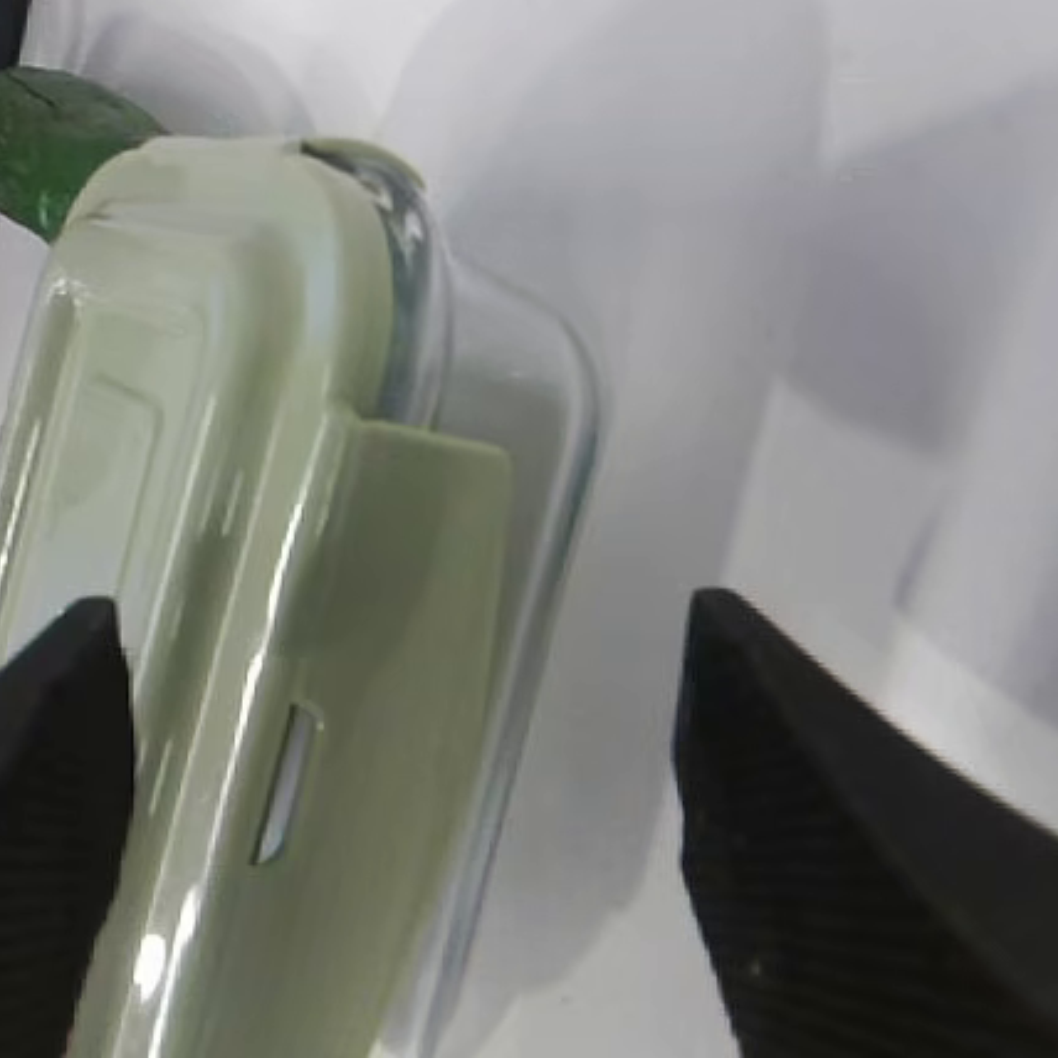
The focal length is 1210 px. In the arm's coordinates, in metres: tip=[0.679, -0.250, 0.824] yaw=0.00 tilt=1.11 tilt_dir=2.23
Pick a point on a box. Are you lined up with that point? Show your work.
Box: at (283, 616)
Spot straight below the gripper: (747, 717)
Offset right in the picture ≈ -0.019 m
Offset up in the picture ≈ 0.010 m
Picture right, in the arm's axes = (cos(yaw), sin(yaw)) = (cos(0.00), sin(0.00)) = (1.000, 0.000)
Picture up, in the arm's axes = (-sin(yaw), cos(yaw)) = (0.000, 1.000)
Move = offset right × picture right + offset up × picture up = -0.019 × (1.000, 0.000) + 0.010 × (0.000, 1.000) = (-0.019, 0.010) m
Target = tip + move = (0.679, -0.250) + (-0.019, 0.010) = (0.660, -0.240) m
Distance to move = √((-0.019)² + 0.010²) = 0.021 m
Lined up (within 0.02 m)? 0.021 ≥ 0.02, so no
